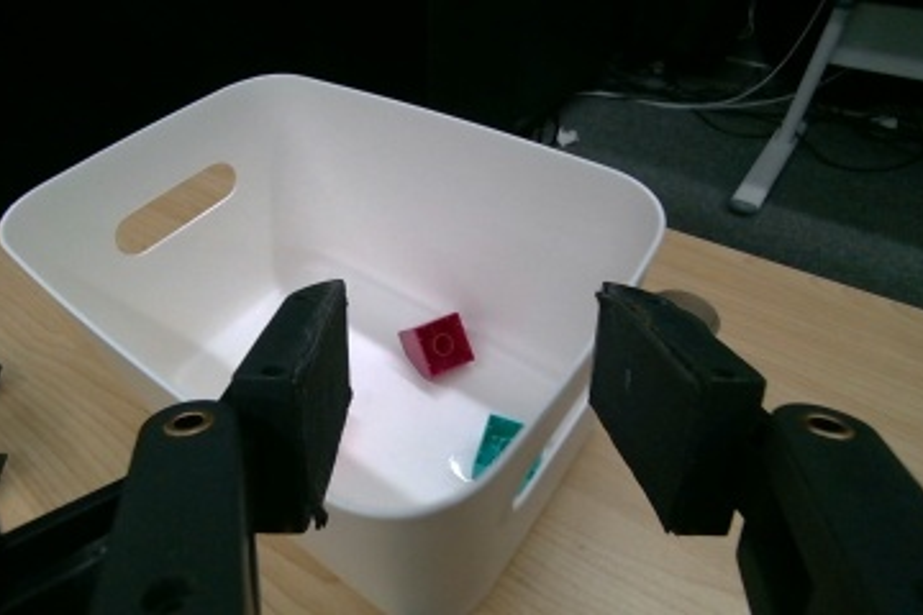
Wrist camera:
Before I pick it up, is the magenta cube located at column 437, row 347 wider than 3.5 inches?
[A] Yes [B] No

[B] No

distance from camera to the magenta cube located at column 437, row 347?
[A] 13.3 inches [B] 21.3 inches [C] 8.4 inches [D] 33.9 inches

[A] 13.3 inches

